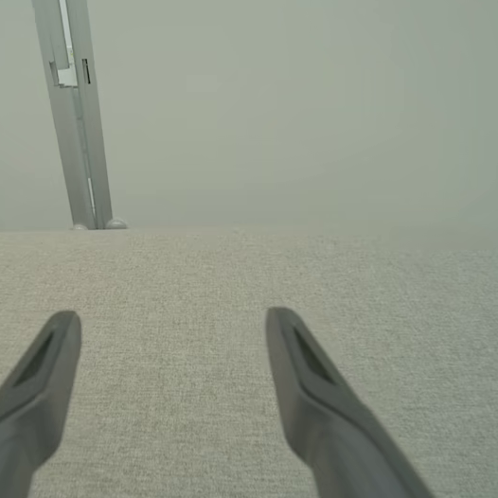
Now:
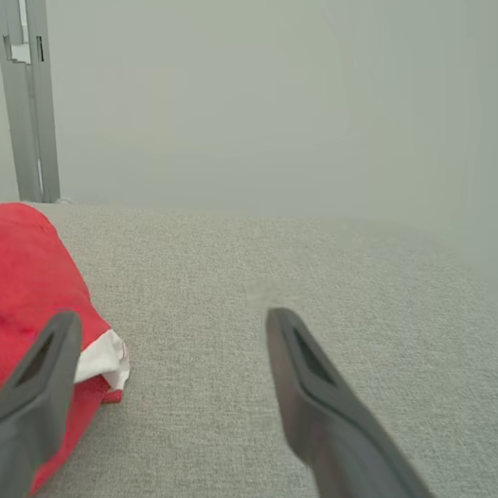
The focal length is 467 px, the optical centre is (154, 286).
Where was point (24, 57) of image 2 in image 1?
[70, 80]
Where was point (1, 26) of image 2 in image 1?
[47, 52]
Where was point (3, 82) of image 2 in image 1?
[51, 107]
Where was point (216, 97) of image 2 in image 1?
[269, 104]
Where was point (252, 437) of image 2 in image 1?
out of view
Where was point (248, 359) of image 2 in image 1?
hidden
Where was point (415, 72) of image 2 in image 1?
[488, 58]
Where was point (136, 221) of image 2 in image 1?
[198, 245]
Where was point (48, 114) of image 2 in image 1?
[97, 135]
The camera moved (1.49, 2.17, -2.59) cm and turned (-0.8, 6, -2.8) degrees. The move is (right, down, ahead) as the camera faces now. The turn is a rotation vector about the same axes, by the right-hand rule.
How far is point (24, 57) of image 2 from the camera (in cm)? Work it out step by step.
Same point in image 1: (70, 80)
Lens distortion: small
Without the rotation = (70, 80) rotated by (0.8, -6, 2.8) degrees = (28, 62)
Parallax in y = 62 − 57 = 5 px, too small to triangulate
Depth ≈ 72.3 cm
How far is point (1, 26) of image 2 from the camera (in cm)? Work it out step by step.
Same point in image 1: (47, 52)
Lens distortion: small
Without the rotation = (47, 52) rotated by (0.8, -6, 2.8) degrees = (5, 30)
Parallax in x = 5 − 1 = 4 px, too small to triangulate
Depth ≈ 69.5 cm
